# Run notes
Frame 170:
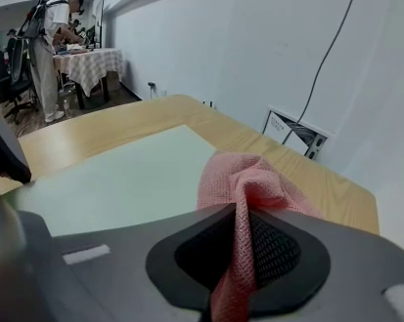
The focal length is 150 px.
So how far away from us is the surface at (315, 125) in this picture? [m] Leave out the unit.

0.472

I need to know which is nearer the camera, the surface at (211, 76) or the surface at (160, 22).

surface at (211, 76)

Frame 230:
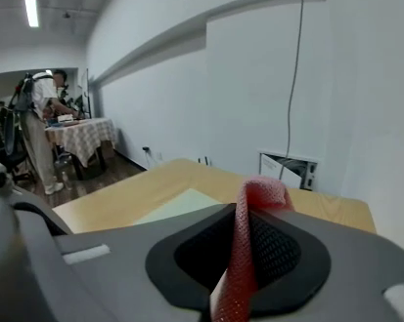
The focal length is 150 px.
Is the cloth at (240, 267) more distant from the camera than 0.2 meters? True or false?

False

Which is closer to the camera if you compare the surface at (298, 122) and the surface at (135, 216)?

surface at (135, 216)

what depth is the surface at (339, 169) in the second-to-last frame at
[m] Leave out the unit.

0.435

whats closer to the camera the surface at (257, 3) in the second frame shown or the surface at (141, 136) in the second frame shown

surface at (257, 3) in the second frame shown

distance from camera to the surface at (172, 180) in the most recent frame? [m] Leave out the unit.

0.442

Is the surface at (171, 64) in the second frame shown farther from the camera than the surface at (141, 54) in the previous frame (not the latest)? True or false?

False

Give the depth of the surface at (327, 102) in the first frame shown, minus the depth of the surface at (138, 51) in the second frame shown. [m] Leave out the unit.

-0.854

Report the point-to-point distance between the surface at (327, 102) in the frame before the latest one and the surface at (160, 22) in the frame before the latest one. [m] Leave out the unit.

1.554

